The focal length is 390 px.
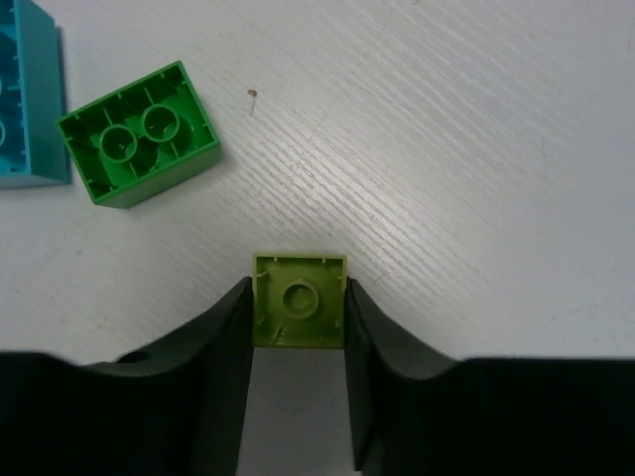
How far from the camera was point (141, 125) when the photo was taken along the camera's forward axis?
129 mm

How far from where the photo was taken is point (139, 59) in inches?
5.94

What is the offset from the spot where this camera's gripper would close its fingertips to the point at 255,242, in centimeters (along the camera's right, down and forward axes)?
(-1.8, -1.7, 0.2)

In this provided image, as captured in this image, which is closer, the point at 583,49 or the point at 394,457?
the point at 394,457

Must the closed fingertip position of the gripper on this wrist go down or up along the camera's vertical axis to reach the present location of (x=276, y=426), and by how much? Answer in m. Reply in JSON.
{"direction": "down", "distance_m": 0.055}

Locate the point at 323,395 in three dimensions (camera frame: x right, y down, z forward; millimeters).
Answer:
(2, 59, 152)

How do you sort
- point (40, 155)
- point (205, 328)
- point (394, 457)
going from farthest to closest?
point (40, 155)
point (205, 328)
point (394, 457)

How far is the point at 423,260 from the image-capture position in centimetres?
15.1

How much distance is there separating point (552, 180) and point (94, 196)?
0.168 m

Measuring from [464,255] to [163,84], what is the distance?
0.126 m

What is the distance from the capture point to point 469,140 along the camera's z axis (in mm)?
151

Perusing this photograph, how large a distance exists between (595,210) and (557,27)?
2.90 inches

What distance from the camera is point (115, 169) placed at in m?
0.138

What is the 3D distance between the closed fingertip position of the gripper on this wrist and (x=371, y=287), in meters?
0.027

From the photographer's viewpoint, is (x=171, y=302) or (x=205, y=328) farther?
(x=171, y=302)

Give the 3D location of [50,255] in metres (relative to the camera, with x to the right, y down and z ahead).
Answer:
(-0.105, 0.004, 0.151)

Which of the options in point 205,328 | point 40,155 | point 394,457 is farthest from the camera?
point 40,155

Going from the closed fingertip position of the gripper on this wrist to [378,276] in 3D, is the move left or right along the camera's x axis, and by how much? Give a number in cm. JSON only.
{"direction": "right", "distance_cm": 3.0}

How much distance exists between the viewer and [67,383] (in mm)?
40

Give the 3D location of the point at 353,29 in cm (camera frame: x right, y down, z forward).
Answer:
(1.4, -8.4, 15.1)

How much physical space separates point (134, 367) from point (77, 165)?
9.2cm

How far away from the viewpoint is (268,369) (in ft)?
0.498

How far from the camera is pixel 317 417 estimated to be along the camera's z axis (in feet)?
0.498

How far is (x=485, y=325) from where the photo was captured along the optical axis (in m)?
0.152

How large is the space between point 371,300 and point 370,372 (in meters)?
0.049

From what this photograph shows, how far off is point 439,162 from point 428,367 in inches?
3.99
